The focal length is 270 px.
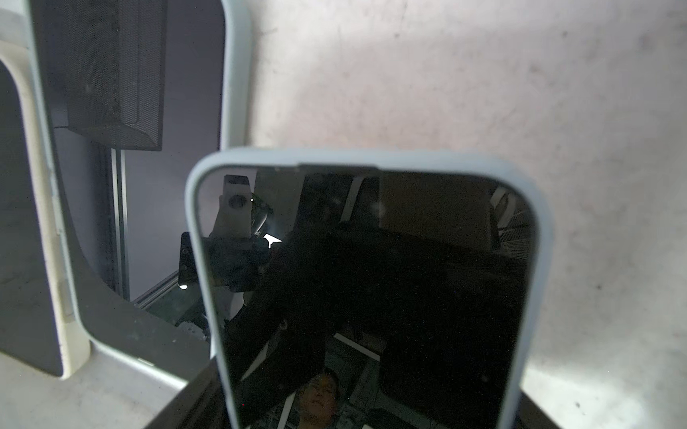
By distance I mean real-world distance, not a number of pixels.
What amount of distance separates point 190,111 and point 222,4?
0.106 ft

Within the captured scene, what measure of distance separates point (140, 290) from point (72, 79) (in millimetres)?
80

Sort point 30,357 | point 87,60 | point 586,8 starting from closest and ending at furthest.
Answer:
point 586,8
point 87,60
point 30,357

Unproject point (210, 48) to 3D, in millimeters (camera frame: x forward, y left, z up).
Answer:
(81, 41, 47)

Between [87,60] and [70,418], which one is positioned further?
[70,418]

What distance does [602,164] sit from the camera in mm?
72

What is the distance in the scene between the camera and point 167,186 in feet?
0.330

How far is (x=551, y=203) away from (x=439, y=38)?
0.177 ft

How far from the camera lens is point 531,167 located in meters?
0.075

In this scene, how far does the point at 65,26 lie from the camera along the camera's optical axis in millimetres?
89

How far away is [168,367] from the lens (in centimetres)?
13.0

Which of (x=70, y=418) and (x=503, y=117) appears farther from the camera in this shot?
(x=70, y=418)

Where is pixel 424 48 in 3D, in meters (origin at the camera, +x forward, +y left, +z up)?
(0.072, -0.022, 0.042)

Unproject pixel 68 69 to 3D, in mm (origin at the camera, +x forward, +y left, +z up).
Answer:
(93, 96, 47)

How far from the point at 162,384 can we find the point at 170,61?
0.465 ft

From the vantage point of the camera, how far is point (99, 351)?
0.143 metres

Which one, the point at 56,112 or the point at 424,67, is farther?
the point at 56,112

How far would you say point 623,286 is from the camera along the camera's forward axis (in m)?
0.080

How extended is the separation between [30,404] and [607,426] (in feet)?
0.867

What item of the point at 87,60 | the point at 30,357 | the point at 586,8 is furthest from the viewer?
the point at 30,357

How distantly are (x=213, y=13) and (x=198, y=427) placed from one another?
105 mm

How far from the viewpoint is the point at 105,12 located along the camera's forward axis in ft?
0.275

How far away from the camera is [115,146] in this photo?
0.325 ft
